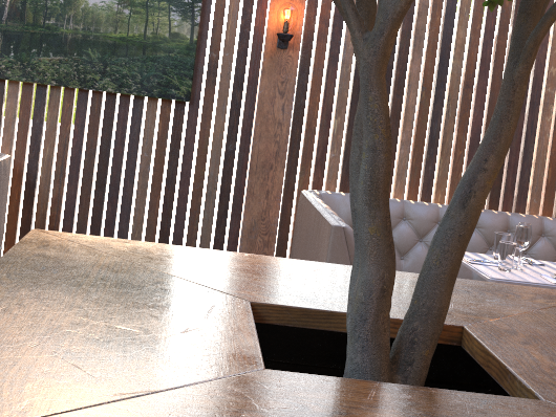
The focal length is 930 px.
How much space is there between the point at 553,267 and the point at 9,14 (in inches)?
151

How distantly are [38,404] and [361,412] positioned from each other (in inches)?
20.6

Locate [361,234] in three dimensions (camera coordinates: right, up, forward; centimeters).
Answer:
(17, -5, 189)

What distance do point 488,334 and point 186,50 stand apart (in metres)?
4.38

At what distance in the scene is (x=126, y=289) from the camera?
218cm

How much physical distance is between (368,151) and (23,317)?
0.76m

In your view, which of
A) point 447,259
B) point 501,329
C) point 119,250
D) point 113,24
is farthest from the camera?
point 113,24

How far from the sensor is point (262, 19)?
6.33 m

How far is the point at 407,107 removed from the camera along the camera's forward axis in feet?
21.3

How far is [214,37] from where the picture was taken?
6.31m

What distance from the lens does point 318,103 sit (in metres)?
6.44

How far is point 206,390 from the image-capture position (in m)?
1.56

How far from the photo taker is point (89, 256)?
250 cm

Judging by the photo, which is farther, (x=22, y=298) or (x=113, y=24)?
(x=113, y=24)

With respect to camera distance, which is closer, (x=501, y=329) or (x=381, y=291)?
(x=381, y=291)

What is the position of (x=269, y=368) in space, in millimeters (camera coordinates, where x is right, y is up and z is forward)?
(-27, -451, 2698)

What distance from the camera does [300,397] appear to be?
160 centimetres

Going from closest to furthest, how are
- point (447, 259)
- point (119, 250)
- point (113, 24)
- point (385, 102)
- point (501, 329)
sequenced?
point (385, 102) < point (447, 259) < point (501, 329) < point (119, 250) < point (113, 24)

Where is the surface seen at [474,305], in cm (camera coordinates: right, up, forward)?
(52, -25, 255)

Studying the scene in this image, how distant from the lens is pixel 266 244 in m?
6.54

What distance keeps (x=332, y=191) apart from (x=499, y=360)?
4.53 m

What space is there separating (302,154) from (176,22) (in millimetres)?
1264
